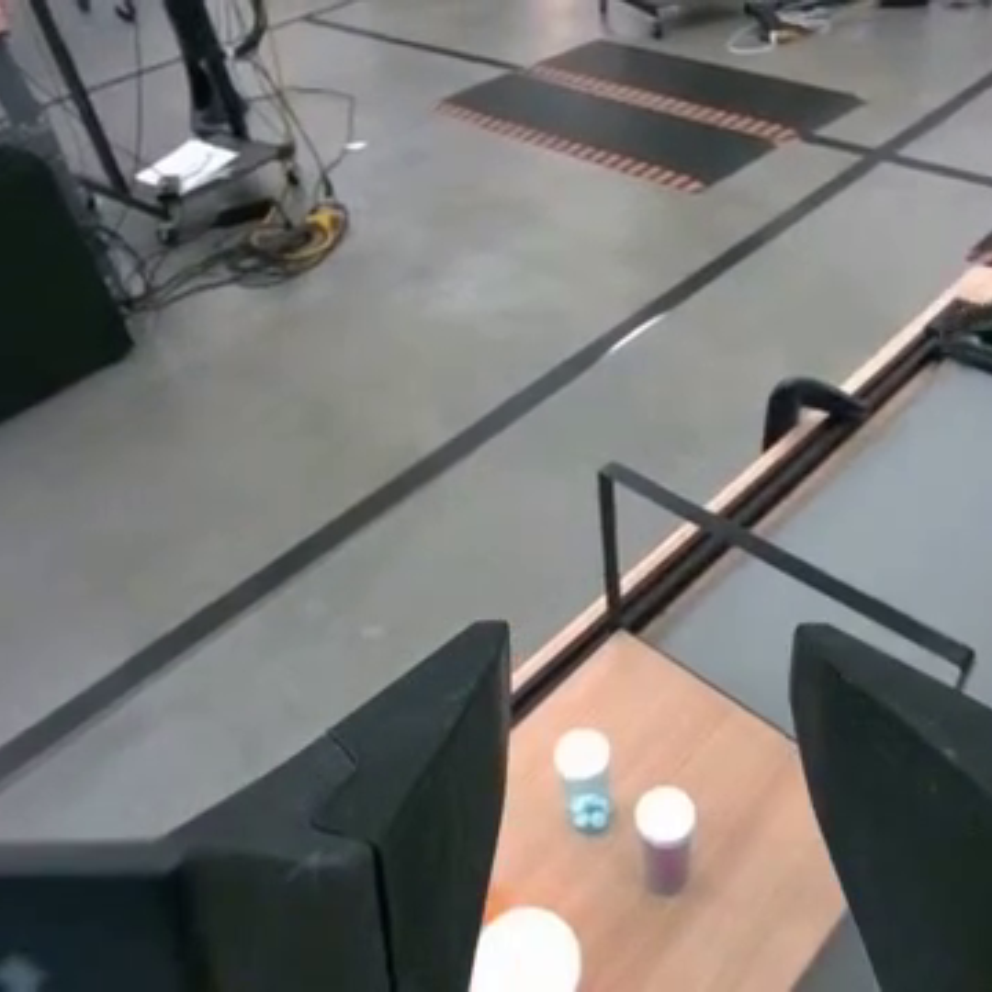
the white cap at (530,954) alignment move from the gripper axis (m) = left by 0.028 and down by 0.242
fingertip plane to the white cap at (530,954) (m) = 0.183
